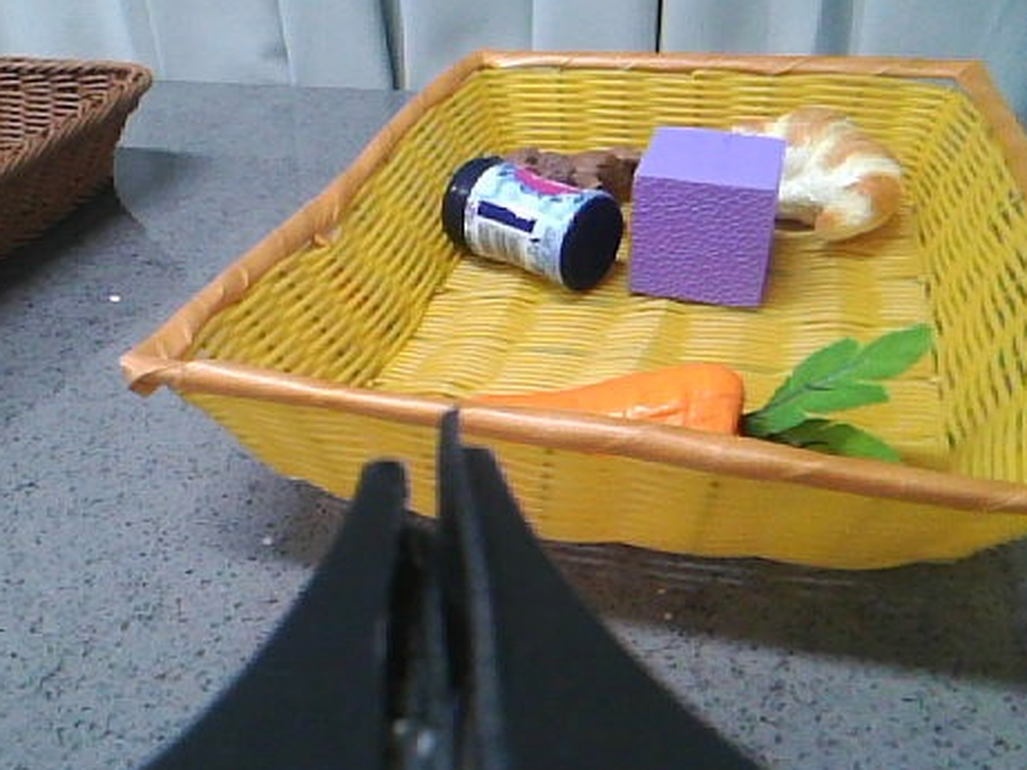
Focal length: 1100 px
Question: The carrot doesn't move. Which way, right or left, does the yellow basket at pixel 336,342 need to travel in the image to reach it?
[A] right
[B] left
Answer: A

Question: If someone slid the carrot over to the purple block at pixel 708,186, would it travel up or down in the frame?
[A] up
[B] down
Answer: A

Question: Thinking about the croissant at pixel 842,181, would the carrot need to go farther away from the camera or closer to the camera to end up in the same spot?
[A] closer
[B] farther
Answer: B

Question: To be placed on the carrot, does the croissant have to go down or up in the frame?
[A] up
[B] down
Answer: B

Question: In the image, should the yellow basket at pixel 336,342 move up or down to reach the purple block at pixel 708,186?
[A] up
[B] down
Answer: A

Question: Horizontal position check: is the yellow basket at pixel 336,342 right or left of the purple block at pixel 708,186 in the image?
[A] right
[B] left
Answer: B

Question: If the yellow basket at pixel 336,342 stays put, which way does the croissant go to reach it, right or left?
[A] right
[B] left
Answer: B

